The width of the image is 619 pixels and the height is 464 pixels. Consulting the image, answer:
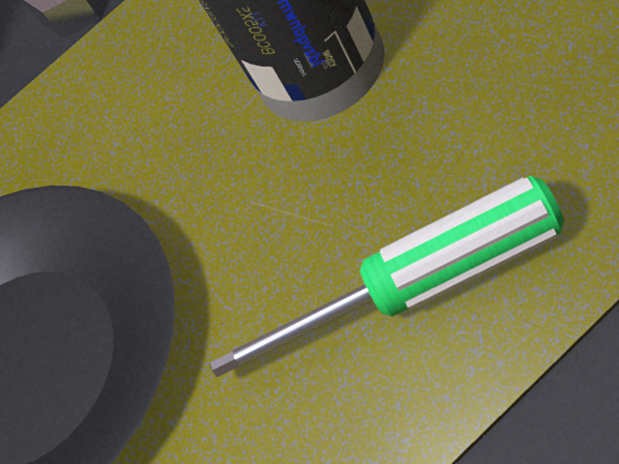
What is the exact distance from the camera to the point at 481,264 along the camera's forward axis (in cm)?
37.1

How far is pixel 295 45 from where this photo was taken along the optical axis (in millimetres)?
412

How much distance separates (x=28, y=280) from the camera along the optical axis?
0.457 meters

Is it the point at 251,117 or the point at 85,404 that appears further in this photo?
the point at 251,117

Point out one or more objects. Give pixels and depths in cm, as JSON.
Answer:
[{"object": "screwdriver", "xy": [430, 262], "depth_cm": 36.8}]

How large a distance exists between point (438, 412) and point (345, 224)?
0.297 feet

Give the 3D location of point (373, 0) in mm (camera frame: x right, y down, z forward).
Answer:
(29, -106, 476)

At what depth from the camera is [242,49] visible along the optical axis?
0.420 meters

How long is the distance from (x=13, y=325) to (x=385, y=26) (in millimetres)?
209

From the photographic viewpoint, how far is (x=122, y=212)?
1.437ft

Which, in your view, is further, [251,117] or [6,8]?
[6,8]

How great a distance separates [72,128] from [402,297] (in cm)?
21.1

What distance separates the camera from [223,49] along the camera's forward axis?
49.4 centimetres

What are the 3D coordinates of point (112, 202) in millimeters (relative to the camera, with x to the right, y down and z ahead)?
(-84, -13, 442)

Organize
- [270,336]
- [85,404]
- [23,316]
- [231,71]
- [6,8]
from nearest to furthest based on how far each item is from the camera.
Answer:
[270,336], [85,404], [23,316], [231,71], [6,8]

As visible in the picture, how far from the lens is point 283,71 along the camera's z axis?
1.392ft

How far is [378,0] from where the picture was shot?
1.559 feet
